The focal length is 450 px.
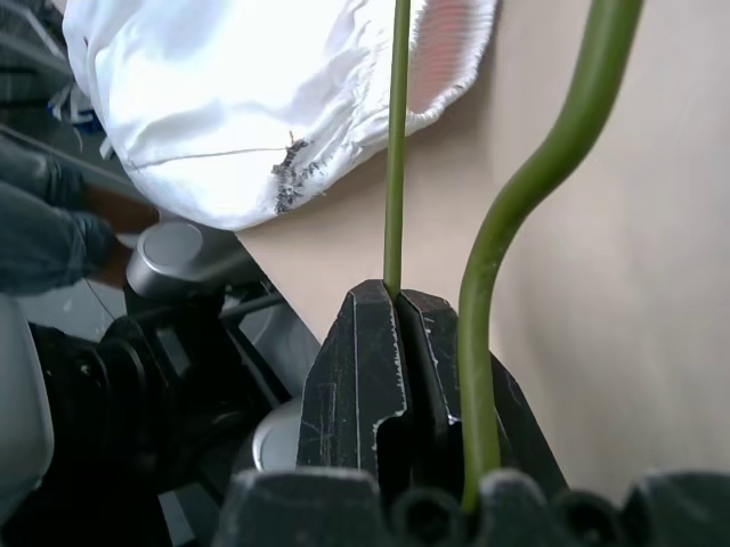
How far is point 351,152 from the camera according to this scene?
0.177 meters

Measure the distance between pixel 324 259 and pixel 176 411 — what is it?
0.741ft

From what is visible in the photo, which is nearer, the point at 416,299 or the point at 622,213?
the point at 416,299

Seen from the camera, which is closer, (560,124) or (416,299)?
(560,124)

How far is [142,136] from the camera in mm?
260

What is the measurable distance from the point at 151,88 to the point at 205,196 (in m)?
0.097

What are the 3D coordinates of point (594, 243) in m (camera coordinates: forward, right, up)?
(0.137, 0.071, 0.009)

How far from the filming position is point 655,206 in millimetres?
131

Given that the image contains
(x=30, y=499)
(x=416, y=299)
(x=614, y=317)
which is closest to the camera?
(x=416, y=299)

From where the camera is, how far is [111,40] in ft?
0.993

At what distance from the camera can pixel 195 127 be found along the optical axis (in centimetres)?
24.5

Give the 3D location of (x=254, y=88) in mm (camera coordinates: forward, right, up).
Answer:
(224, -53, 91)

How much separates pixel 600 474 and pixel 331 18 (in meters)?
0.200

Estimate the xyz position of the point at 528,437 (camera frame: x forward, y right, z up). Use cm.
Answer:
(5.8, 2.1, -2.1)

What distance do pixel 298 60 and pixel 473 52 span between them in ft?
0.286

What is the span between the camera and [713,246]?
0.123m

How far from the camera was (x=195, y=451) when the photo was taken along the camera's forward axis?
0.347 metres

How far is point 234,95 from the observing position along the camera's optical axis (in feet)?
0.762

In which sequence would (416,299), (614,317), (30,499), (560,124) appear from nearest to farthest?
(560,124), (416,299), (614,317), (30,499)

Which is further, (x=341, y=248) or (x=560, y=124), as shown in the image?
(x=341, y=248)

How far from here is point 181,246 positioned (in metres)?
0.434

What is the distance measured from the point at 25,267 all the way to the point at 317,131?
33.16 inches

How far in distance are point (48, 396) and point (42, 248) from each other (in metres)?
0.672
